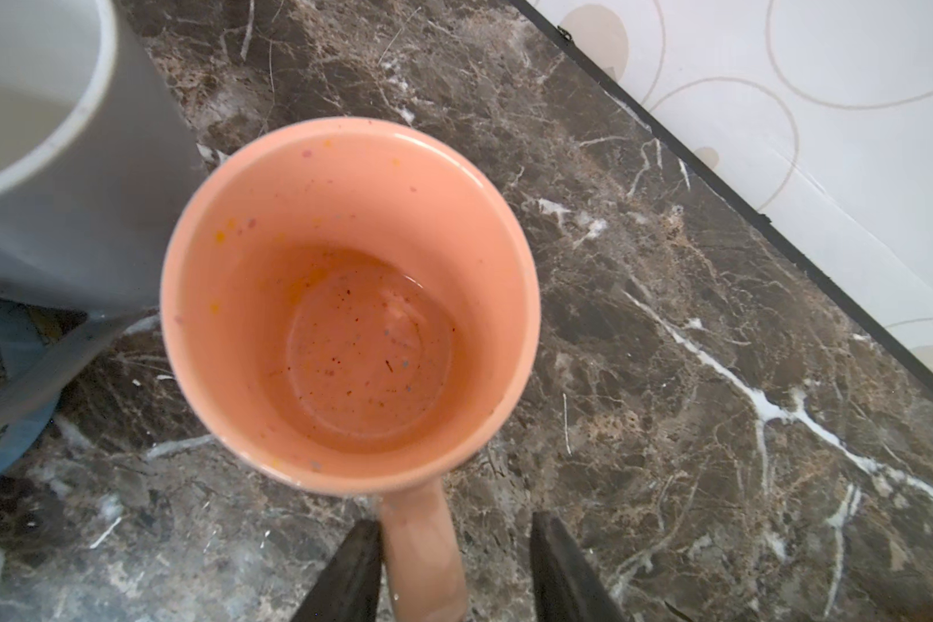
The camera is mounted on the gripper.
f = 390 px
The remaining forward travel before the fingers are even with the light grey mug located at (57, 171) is 0.9 inches.
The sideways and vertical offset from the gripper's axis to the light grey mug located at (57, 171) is 3.2 inches left and 3.0 inches up.
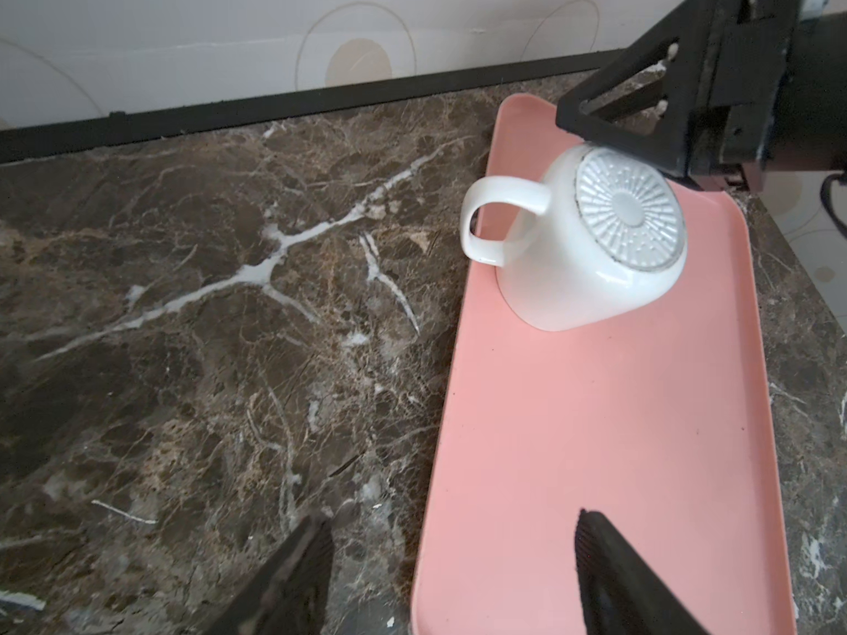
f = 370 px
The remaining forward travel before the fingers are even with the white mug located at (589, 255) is 4.8 inches.
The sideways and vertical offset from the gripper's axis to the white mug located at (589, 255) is 2.8 inches right and 1.2 inches up.
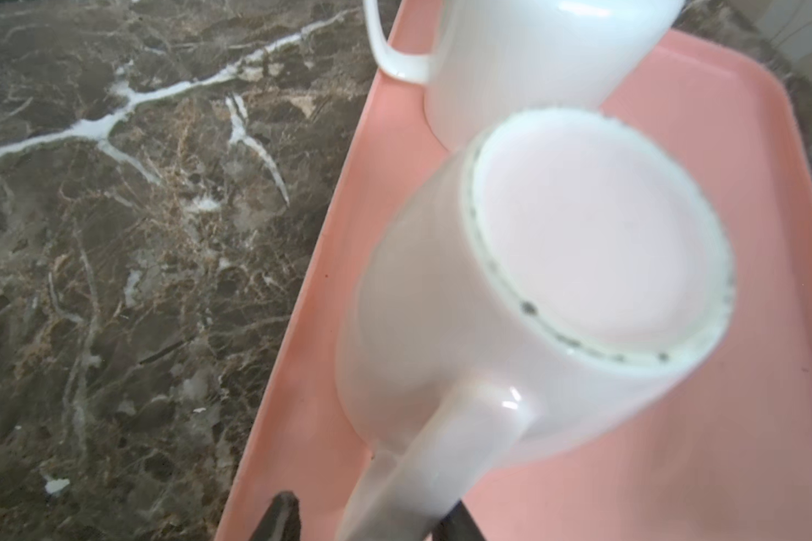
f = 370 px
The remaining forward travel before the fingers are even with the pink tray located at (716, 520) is 1.5 inches.
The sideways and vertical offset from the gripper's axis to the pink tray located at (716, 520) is 5.9 inches right and 2.3 inches down.
